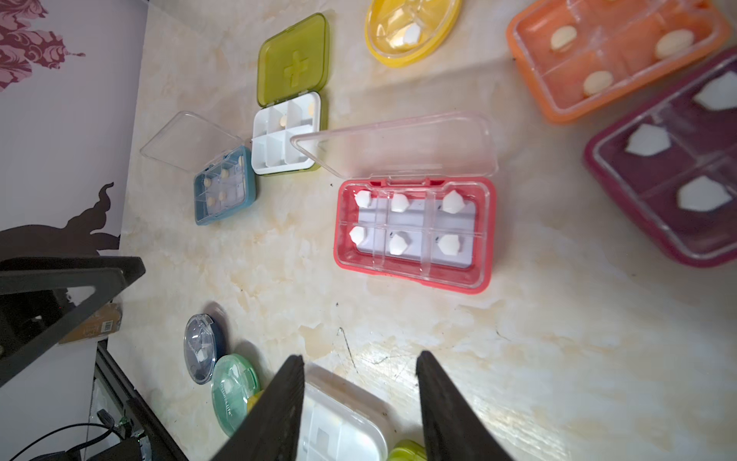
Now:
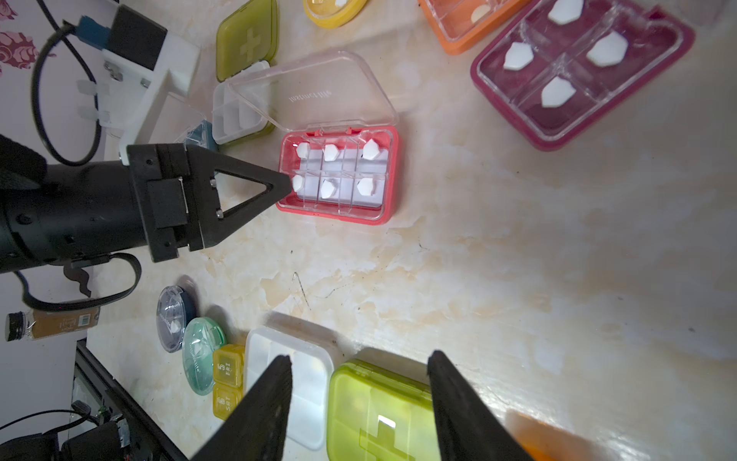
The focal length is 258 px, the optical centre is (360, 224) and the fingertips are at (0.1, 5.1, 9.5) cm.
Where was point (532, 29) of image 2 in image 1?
[669, 110]
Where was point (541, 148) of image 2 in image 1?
[675, 259]
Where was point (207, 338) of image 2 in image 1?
[239, 378]
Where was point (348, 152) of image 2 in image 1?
[422, 203]
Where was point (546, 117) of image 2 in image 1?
[682, 220]
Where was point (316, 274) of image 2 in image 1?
[366, 335]
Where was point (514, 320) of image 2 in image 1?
[620, 446]
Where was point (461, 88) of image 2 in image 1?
[561, 162]
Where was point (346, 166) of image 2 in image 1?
[420, 219]
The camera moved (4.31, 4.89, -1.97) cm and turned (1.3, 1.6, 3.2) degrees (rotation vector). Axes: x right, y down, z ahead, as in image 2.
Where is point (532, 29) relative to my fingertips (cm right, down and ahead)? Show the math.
Match in image 1: (669, 110)
Lens distortion: small
Without the rotation = (669, 110) rotated by (-1.3, -1.6, -3.2) degrees = (643, 104)
Disparity in x = 643 - 532 = 111 px
Pixels from centre = 643 - 360 = 283 px
Depth = (focal length × move right - pixels from centre × move ahead) / disparity = (258 × 4.31 - 283 × (-1.97)) / 111 = (1111.98 - (-557.51)) / 111 = 1669.49 / 111 = 15.0 cm
Right of the camera ≈ 10.0 cm
Down from the camera ≈ -10.6 cm
From the fingertips = (right, down, depth) - fingertips = (10.0, -10.6, 15.0) - (0.1, 5.1, 9.5) = (9.9, -15.7, 5.5) cm
Between the fingers? no
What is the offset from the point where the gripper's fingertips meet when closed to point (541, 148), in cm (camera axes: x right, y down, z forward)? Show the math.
Match in image 1: (675, 259)
Lens distortion: small
Without the rotation = (675, 259) rotated by (-1.3, -1.6, -3.2) degrees = (660, 247)
Disparity in x = 660 - 541 = 119 px
Pixels from centre = 660 - 360 = 300 px
Depth = (focal length × move right - pixels from centre × move ahead) / disparity = (258 × 4.31 - 300 × (-1.97)) / 119 = (1111.98 - (-591)) / 119 = 1702.98 / 119 = 14.3 cm
Right of the camera ≈ 10.0 cm
Down from the camera ≈ -3.9 cm
From the fingertips = (right, down, depth) - fingertips = (10.0, -3.9, 14.3) - (0.1, 5.1, 9.5) = (9.9, -9.0, 4.8) cm
Between the fingers? no
